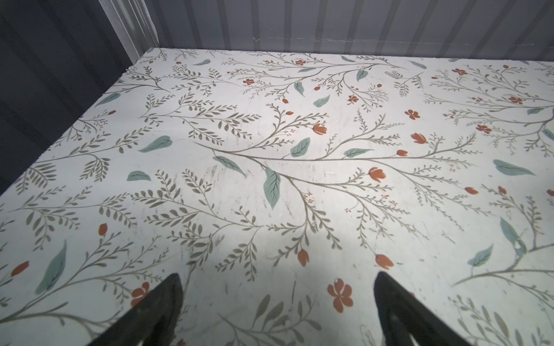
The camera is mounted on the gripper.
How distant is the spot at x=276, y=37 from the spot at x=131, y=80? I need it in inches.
About 9.8 inches apart.
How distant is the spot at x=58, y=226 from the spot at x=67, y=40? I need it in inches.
About 9.8 inches apart.
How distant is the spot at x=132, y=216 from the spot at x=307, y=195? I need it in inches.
About 5.7 inches apart.
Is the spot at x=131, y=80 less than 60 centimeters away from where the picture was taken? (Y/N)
Y
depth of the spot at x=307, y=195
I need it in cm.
Its depth is about 17.0 centimeters.
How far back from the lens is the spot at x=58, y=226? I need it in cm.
15.3 centimeters.
